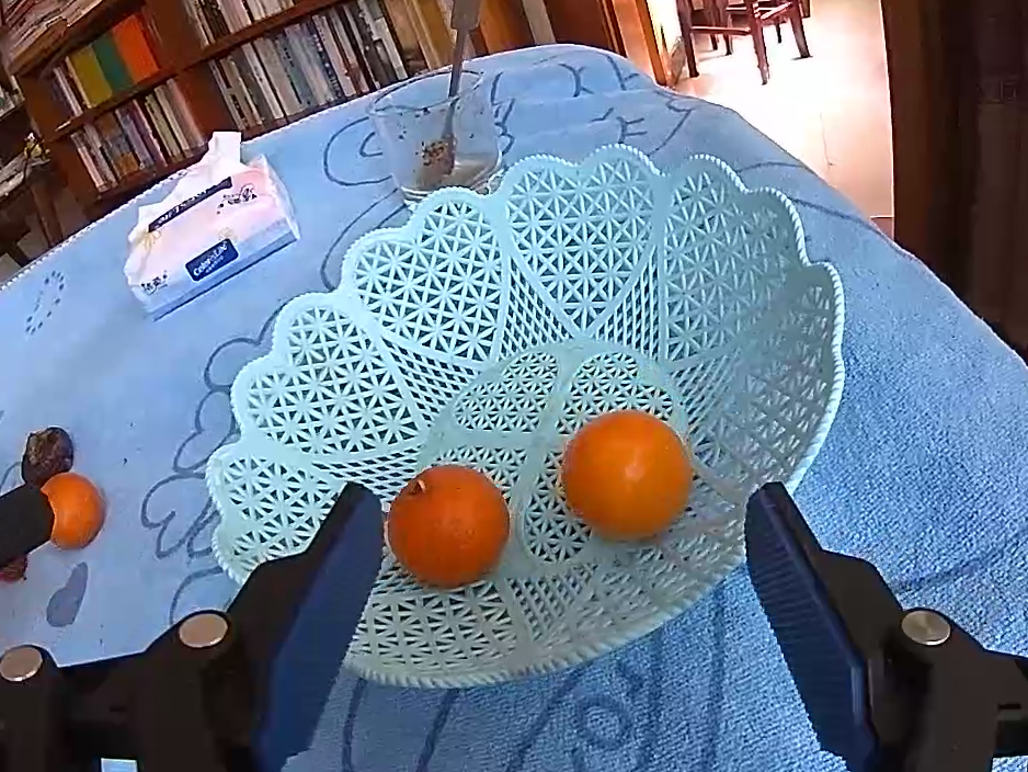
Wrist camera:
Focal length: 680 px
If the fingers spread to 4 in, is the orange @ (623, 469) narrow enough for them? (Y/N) Y
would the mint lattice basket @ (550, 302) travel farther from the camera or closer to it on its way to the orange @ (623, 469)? closer
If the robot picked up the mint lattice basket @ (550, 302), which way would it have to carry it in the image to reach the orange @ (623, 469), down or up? down
